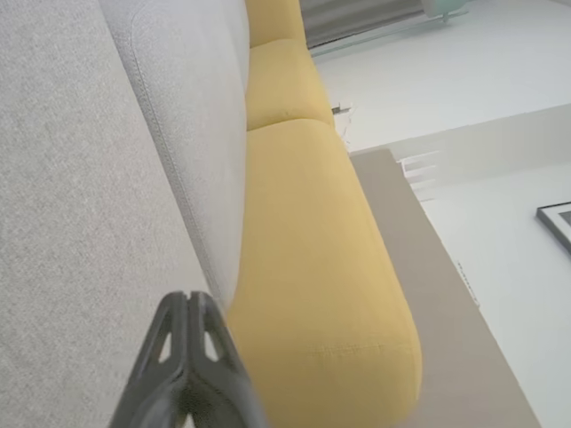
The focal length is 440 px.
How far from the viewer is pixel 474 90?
2376 millimetres

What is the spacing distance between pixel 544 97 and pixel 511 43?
0.783 m

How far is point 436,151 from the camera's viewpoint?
6.950 feet

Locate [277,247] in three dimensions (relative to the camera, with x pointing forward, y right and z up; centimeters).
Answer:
(106.3, -2.1, -8.0)

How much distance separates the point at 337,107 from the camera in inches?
100.85

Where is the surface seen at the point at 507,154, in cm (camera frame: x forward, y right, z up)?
(216.0, 93.8, 24.4)

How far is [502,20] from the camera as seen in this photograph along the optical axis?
3.180 m

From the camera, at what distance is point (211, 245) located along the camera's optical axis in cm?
73.2

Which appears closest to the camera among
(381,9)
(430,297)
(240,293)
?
(240,293)

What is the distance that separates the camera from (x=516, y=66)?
98.80 inches

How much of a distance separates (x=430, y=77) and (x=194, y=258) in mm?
2419

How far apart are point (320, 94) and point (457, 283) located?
100.7cm

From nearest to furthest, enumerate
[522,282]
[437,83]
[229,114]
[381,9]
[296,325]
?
1. [296,325]
2. [229,114]
3. [522,282]
4. [437,83]
5. [381,9]

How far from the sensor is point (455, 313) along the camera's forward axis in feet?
4.032

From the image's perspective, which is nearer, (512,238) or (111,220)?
(111,220)

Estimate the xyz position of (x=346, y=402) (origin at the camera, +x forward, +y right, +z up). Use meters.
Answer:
(0.861, 0.121, -0.371)

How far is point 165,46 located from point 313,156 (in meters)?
0.836

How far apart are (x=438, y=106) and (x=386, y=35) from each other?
4.648 feet

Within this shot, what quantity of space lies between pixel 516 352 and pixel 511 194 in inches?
34.17

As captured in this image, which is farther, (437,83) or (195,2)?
(437,83)

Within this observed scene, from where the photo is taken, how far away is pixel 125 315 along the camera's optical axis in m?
0.267

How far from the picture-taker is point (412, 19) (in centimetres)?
366.3
